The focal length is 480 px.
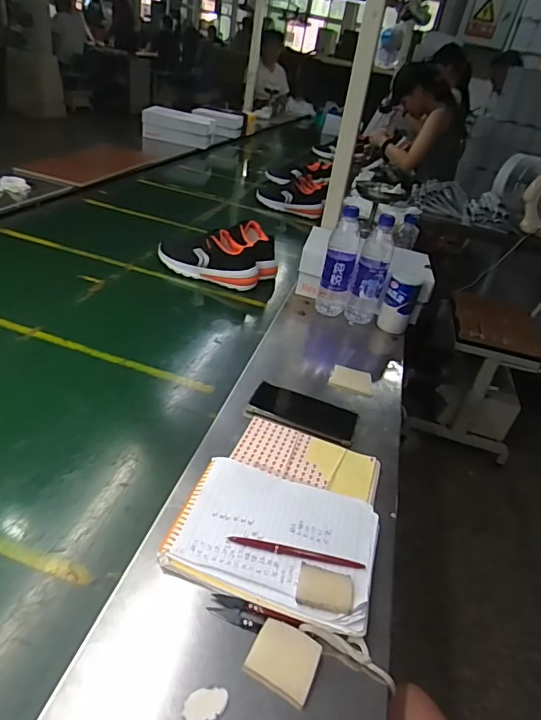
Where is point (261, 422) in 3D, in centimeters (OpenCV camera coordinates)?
(-1.2, 9.0, 68.0)

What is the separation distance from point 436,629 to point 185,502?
1165mm

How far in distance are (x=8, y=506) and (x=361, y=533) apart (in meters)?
0.405

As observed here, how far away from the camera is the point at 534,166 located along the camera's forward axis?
1768 millimetres

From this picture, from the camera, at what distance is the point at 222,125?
2624 millimetres

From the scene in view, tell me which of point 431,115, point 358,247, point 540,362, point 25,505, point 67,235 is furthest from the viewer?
point 431,115

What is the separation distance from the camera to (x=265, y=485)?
577 mm

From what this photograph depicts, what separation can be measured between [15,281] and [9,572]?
659 millimetres

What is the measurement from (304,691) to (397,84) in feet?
8.632

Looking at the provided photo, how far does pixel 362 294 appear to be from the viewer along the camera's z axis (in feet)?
3.216

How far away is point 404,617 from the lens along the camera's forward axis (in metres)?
1.347

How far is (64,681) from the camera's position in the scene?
385 millimetres

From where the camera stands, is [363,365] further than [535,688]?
No

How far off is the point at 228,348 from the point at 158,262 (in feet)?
1.336

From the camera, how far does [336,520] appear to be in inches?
21.66

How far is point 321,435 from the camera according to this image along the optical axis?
687 millimetres

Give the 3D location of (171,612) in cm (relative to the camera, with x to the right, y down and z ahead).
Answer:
(-9.1, 23.4, 44.0)

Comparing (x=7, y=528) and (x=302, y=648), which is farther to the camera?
(x=7, y=528)

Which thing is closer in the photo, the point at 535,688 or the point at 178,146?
the point at 535,688

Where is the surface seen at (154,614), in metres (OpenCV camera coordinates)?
(-0.107, 0.235, 0.438)

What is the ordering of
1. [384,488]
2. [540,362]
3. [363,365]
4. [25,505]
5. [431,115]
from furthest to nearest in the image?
[431,115] → [540,362] → [363,365] → [384,488] → [25,505]

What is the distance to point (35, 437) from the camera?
617 mm

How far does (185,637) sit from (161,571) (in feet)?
0.224
